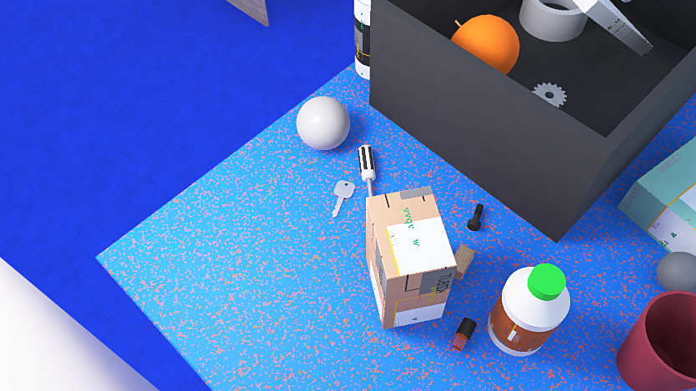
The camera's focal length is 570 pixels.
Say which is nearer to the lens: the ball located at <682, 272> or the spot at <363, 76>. the ball located at <682, 272>
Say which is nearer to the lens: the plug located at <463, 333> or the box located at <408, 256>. the box
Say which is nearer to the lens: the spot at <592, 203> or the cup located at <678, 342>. the cup located at <678, 342>
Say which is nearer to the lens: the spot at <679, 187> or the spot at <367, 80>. the spot at <679, 187>
